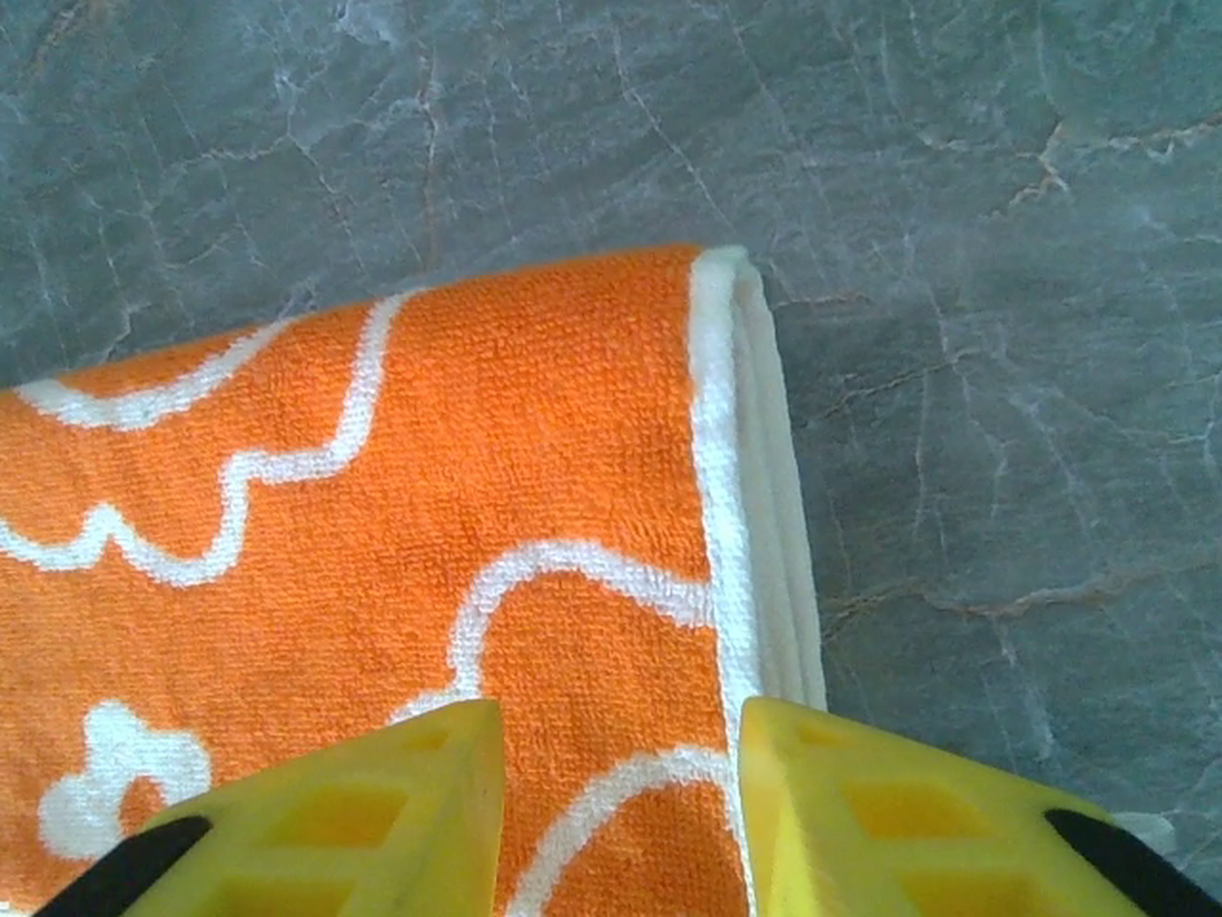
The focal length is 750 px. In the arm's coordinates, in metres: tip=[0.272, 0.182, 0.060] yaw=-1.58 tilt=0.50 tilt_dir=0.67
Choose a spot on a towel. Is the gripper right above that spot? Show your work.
Towel: at (302, 533)
Spot straight below the gripper: (665, 674)
Gap right in the picture: about -0.069 m
Gap up in the picture: about 0.017 m
Picture right, in the arm's axes = (cos(yaw), sin(yaw)) = (cos(-1.58), sin(-1.58)) = (-0.009, -1.000)
Picture up, in the arm's axes = (-sin(yaw), cos(yaw)) = (1.000, -0.009)
Move = gap right * picture right + gap up * picture up = -0.069 * (-0.009, -1.000) + 0.017 * (1.000, -0.009) = (0.018, 0.069) m
New position = tip + move = (0.272, 0.182) + (0.018, 0.069) = (0.290, 0.251) m
Length of the move = sqrt(0.018^2 + 0.069^2) = 0.071 m
Lined up (within 0.02 m)? 0.071 >= 0.02, so no
